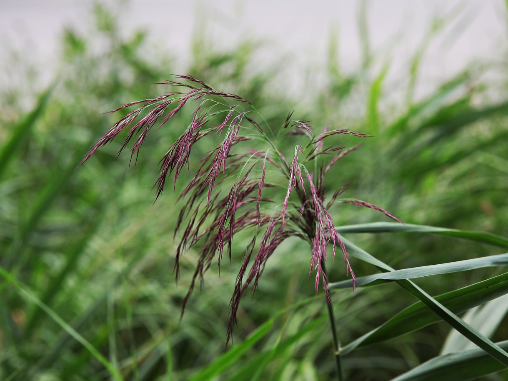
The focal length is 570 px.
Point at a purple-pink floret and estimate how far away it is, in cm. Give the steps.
Location: (238, 187)
Endpoints: (128, 103), (354, 281)
Apparent size = √((354 - 128)² + (281 - 103)²) = 288 px
True size ≈ 19.0 cm
Depth = focal length · true size / apparent size = 570 · 19.0 / 288 = 37.6 cm
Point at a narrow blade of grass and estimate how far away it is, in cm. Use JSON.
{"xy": [265, 357], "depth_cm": 49.6}
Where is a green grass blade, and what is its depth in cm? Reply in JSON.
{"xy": [464, 329], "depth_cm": 34.8}
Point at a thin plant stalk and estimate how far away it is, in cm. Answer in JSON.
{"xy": [334, 338], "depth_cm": 41.7}
